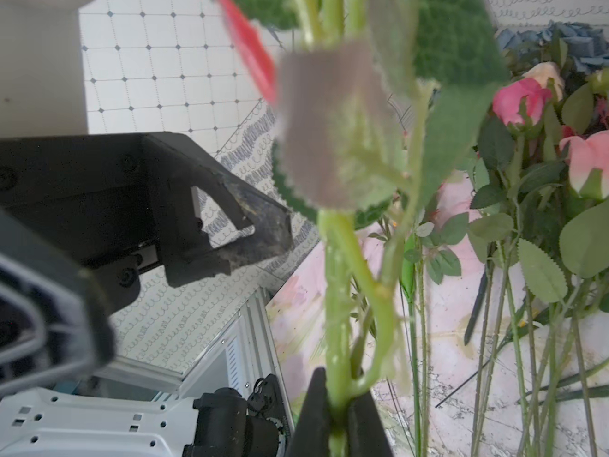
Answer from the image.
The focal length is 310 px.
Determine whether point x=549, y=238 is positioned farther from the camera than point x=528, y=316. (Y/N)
N

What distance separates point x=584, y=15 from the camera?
0.424 metres

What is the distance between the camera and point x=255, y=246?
0.117 metres

